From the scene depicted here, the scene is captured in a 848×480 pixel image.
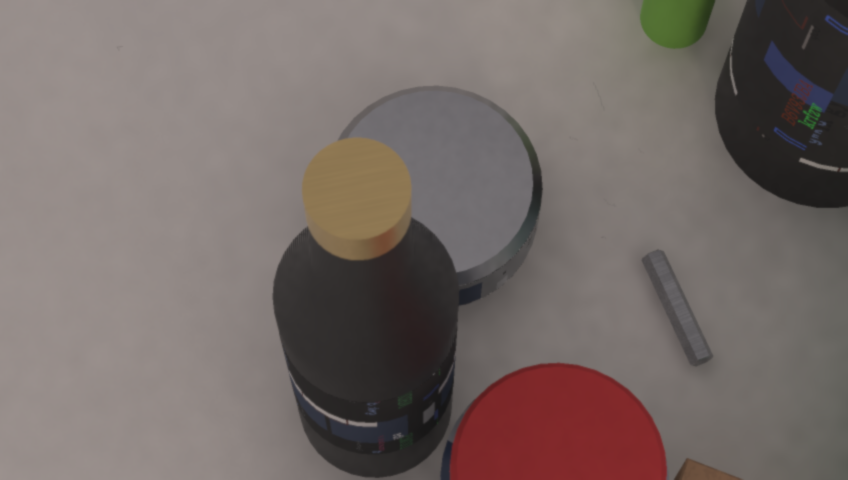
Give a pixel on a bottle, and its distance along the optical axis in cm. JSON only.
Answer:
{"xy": [367, 314], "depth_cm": 55.1}

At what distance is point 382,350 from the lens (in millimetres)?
566

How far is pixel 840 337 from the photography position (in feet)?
2.389

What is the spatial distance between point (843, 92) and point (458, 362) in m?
0.185

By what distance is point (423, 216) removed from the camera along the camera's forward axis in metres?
0.708

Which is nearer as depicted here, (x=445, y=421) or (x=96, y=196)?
(x=445, y=421)

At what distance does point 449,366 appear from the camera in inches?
24.62

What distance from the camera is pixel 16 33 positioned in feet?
2.534

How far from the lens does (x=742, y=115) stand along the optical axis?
720 millimetres

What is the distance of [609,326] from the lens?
2.393 ft

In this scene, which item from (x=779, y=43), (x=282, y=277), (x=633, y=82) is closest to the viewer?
(x=282, y=277)

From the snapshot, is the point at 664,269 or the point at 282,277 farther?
the point at 664,269

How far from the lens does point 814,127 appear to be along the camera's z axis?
68.0 centimetres

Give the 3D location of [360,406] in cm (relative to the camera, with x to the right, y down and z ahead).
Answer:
(-2.1, 5.5, 60.6)

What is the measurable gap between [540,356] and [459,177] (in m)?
0.078

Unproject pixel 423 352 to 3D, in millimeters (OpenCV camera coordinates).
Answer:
(0, 35, 577)

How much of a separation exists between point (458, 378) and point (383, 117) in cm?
10.7
